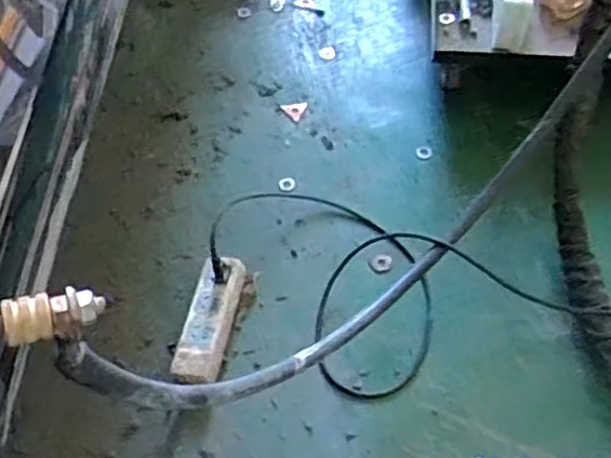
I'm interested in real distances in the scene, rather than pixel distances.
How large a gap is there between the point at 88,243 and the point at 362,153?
1.436ft

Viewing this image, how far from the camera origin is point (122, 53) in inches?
46.75

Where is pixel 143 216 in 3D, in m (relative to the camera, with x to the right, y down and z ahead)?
(-0.243, -0.019, 1.057)

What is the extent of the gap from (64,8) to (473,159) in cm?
86.3

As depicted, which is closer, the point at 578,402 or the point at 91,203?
the point at 578,402

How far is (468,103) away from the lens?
114.8 centimetres

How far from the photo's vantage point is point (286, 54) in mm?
1225

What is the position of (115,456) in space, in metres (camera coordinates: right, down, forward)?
(-0.229, 0.273, 0.848)

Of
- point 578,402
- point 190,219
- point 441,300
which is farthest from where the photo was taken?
point 190,219

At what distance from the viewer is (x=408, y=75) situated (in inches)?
47.45

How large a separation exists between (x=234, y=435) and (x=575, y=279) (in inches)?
19.29

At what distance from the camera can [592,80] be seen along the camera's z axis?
84.7cm

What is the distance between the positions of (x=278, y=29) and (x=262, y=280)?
507mm

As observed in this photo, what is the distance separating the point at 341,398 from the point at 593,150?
22.52 inches

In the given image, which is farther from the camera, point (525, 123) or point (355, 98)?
point (355, 98)

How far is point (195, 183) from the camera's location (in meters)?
1.08

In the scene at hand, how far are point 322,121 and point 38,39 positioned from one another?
0.77 metres

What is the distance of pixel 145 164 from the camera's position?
1.09 metres

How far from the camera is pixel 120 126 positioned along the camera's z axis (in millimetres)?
1110

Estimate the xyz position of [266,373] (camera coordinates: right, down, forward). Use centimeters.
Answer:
(-3.7, 13.9, 68.0)

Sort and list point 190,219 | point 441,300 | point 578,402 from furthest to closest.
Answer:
point 190,219, point 441,300, point 578,402

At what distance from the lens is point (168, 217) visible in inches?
41.45
